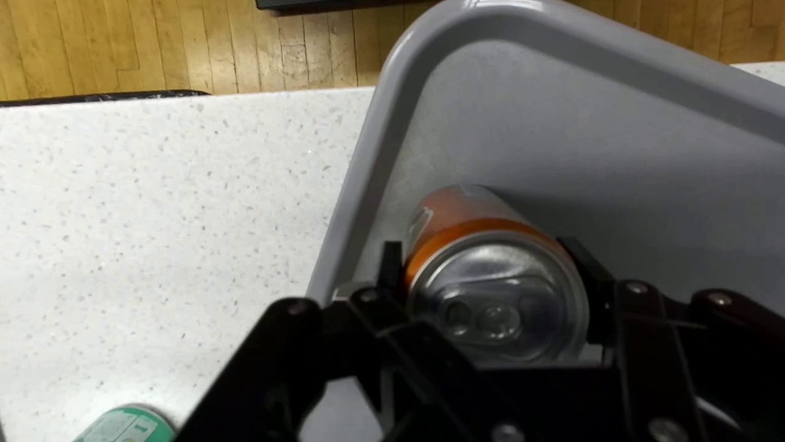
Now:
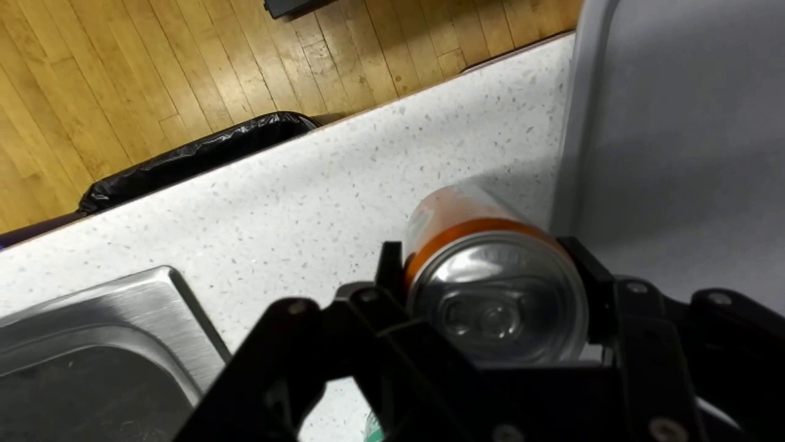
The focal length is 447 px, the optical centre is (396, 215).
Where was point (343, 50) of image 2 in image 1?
[319, 60]
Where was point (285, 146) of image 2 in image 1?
[72, 106]
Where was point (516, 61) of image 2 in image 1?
[325, 93]
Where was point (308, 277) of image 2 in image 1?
[67, 252]
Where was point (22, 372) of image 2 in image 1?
out of view
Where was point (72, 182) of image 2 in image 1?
[8, 101]
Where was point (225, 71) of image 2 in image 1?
[198, 44]
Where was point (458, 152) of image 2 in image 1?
[250, 168]
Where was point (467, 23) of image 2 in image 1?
hidden
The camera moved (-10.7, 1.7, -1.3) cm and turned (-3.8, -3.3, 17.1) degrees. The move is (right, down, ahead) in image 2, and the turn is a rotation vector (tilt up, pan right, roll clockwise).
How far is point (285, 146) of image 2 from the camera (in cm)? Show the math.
Same point in image 1: (72, 106)
Lens distortion: small
Corrected for the turn = (72, 106) rotated by (3.8, 3.3, -17.1) degrees = (85, 174)
Disparity in x = 85 - 285 = -200 px
Pixels from centre = 85 - 396 = -311 px
Depth = (focal length * move right - pixels from centre * move ahead) / disparity = (447 * (-10.7) - (-311) * (-1.3)) / (-200) = (-4782.9 - 404.3) / (-200) = -5187.2 / (-200) = 25.9 cm
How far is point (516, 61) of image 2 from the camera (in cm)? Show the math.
Same point in image 1: (325, 93)
Lens distortion: small
Corrected for the turn = (325, 93) rotated by (3.8, 3.3, -17.1) degrees = (312, 85)
Disparity in x = 312 - 516 = -204 px
Pixels from centre = 312 - 396 = -84 px
Depth = (focal length * move right - pixels from centre * move ahead) / disparity = (447 * (-10.7) - (-84) * (-1.3)) / (-204) = (-4782.9 - 109.2) / (-204) = -4892.1 / (-204) = 24.0 cm
